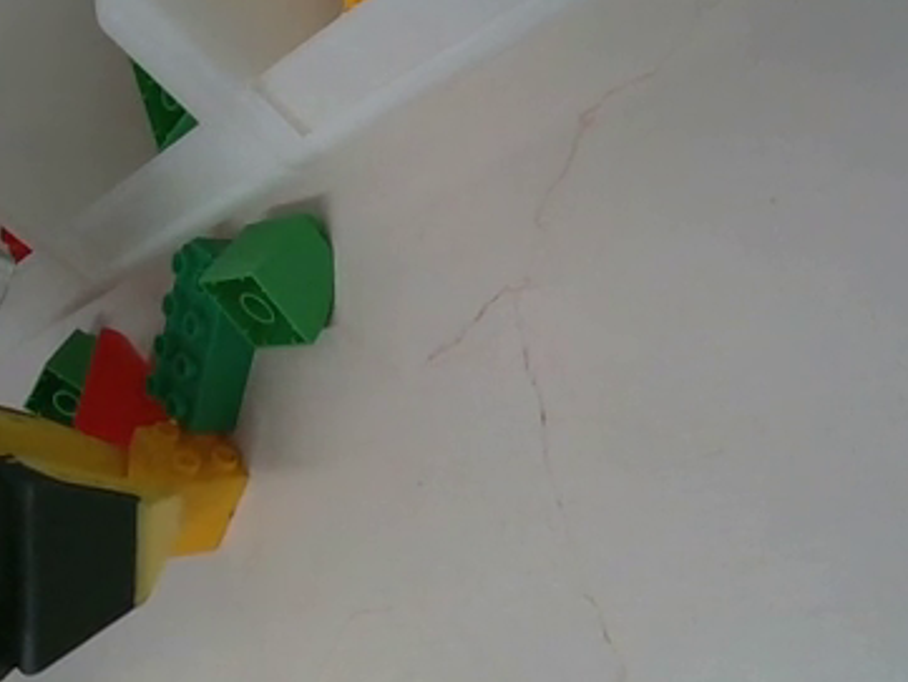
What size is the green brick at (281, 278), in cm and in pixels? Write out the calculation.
True size ≈ 4.0 cm
Endpoints: (238, 236), (326, 323)
Size in the image = √((326 − 238)² + (323 − 236)²) = 124 px
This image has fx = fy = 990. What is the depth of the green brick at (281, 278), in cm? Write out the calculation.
Depth = focal length × true size / size in the image = 990 × 4.0 / 124 = 31.9 cm
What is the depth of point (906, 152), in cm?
19.1
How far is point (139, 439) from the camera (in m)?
0.356
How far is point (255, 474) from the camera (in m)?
0.356
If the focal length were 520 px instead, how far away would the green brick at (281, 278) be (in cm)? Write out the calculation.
Depth = focal length × true size / size in the image = 520 × 4.0 / 124 = 16.8 cm
